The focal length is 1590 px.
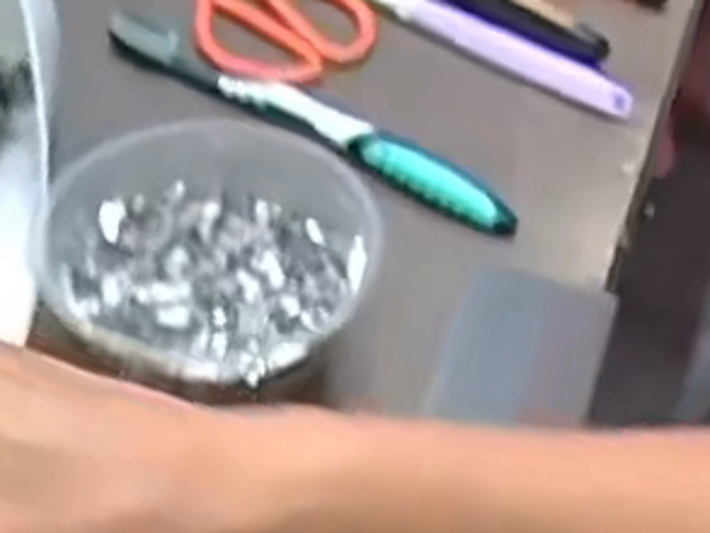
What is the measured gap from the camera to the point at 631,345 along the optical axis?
1.45 metres

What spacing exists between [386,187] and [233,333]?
0.373 ft

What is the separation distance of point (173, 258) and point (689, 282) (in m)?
1.02

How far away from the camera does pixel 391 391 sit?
0.57 meters

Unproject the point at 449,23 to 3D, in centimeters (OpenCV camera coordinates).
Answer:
(3.8, -9.8, 64.7)

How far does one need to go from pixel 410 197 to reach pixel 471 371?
0.218ft

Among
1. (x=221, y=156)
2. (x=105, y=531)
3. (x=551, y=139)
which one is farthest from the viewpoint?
(x=551, y=139)

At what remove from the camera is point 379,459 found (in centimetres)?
36.5

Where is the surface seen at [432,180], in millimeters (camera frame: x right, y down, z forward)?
(27, -31, 573)

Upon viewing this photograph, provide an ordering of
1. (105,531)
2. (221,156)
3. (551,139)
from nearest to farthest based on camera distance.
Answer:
(105,531) → (221,156) → (551,139)

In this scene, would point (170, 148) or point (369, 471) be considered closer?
point (369, 471)

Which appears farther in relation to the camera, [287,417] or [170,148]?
[170,148]

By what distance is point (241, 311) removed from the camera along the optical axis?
49.0 cm

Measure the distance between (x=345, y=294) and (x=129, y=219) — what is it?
3.12 inches

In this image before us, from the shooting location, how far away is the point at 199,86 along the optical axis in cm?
62.1

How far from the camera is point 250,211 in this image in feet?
1.72

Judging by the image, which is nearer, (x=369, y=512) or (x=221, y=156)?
(x=369, y=512)

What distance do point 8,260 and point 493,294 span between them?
16.7 centimetres

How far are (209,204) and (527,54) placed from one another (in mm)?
173

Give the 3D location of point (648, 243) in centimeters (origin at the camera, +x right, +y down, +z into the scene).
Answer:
(26.5, -2.1, 147.5)

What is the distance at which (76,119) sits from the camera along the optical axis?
633 millimetres

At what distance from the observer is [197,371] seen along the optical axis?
467 millimetres

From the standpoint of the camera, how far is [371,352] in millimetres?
575
